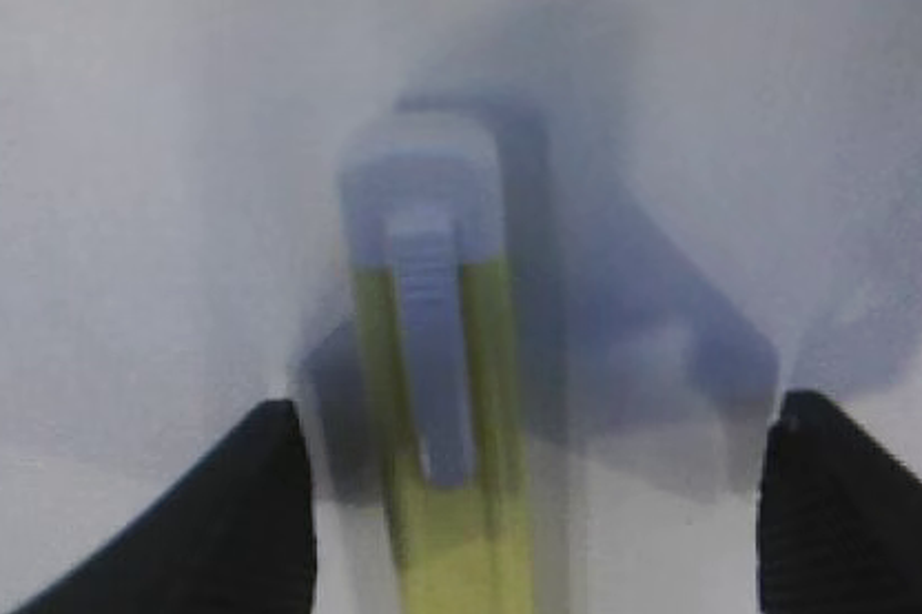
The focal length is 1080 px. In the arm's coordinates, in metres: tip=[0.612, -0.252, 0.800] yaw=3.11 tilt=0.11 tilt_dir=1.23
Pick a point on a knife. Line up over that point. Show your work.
Knife: at (468, 597)
Going straight down, the gripper lands at: (527, 427)
Gap right in the image: about -0.006 m
Gap up in the image: about -0.016 m
Image right, in the arm's axes = (cos(yaw), sin(yaw)) = (cos(3.11), sin(3.11)) = (-1.000, 0.032)
Image up, in the arm's axes = (-sin(yaw), cos(yaw)) = (-0.032, -1.000)
Move = gap right * image right + gap up * image up = -0.006 * (-1.000, 0.032) + (-0.016) * (-0.032, -1.000) = (0.007, 0.016) m
New position = tip + move = (0.612, -0.252) + (0.007, 0.016) = (0.619, -0.236) m
Length of the move = sqrt(0.007^2 + 0.016^2) = 0.017 m
Lined up already (within 0.02 m)? 0.017 < 0.02, so yes
